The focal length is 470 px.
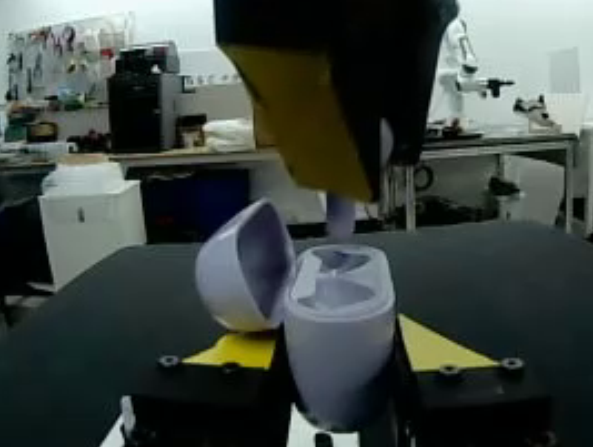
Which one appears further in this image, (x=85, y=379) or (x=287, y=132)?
(x=85, y=379)

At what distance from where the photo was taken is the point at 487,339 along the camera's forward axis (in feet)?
1.225

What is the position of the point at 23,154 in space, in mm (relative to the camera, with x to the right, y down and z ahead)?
(-1813, -373, 2700)

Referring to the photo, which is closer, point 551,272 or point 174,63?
point 551,272

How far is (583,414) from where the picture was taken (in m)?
0.250

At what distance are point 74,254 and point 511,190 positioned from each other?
263.1 cm

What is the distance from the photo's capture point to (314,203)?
10.441 ft

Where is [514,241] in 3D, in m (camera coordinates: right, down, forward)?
(0.303, 0.033, 0.611)

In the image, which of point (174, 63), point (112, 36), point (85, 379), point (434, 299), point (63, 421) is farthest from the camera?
point (112, 36)

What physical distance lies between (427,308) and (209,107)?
2.740 metres

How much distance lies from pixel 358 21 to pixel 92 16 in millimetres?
3572

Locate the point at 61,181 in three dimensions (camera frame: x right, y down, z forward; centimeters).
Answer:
(-115.8, -16.4, 209.3)

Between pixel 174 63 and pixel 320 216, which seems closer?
pixel 174 63

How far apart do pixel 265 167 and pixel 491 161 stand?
1.577 metres

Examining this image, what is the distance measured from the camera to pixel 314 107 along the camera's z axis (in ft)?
0.257

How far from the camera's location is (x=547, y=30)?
9.215 ft

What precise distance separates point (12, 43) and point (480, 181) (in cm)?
375.9

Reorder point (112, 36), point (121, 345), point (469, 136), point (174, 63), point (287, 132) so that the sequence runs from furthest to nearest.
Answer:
point (112, 36), point (174, 63), point (469, 136), point (121, 345), point (287, 132)

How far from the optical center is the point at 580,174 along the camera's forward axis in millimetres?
2729

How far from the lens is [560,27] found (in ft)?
9.173

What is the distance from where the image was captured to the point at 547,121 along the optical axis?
222.4cm

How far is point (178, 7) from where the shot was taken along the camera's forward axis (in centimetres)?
294.9

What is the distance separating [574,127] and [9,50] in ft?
13.388
